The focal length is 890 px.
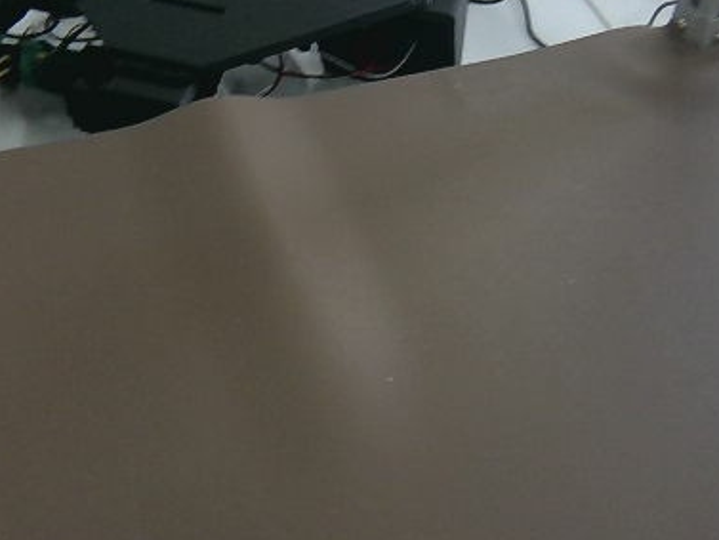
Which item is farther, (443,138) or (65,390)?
(443,138)

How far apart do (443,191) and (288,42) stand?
146 mm

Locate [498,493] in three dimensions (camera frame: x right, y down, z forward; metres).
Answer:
(0.062, 0.100, 0.404)

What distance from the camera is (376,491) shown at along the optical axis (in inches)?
15.86

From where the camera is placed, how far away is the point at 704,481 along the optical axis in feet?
1.342

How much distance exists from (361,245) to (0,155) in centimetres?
22.3

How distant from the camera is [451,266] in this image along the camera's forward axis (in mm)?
477

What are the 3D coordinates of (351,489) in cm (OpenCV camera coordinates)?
(-0.3, 9.8, 40.3)

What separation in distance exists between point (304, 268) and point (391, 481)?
12.6cm

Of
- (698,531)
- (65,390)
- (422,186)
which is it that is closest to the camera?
(698,531)

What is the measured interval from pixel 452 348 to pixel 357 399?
0.184ft

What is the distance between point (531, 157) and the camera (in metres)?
0.525

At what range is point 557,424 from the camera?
424mm

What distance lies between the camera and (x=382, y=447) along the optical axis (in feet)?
1.363

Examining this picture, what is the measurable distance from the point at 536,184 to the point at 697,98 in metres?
0.132

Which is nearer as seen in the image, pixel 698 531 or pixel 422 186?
pixel 698 531

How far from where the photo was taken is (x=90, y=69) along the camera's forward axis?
565 mm

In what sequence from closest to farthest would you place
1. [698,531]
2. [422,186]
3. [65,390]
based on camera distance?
[698,531], [65,390], [422,186]

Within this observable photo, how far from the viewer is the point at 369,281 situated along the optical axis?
0.470 m

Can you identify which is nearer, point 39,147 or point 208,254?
point 208,254

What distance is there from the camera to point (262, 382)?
0.434 meters

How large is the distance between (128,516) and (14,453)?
0.210 feet

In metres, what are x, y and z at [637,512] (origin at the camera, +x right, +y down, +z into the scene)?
(0.123, 0.107, 0.400)
